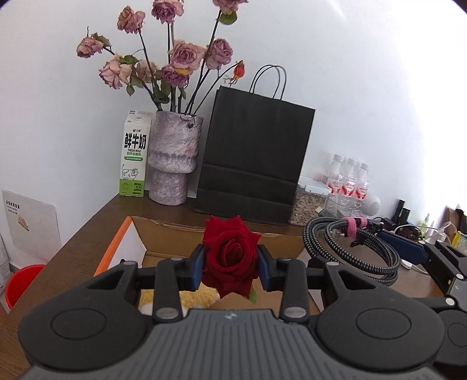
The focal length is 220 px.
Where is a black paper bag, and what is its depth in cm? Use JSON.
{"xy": [258, 136], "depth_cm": 52.7}
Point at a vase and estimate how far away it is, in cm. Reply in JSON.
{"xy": [174, 148], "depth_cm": 50.1}
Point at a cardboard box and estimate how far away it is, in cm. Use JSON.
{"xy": [138, 122], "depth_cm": 50.5}
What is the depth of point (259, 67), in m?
0.554
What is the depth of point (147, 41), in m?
0.500
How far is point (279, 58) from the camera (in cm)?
54.6
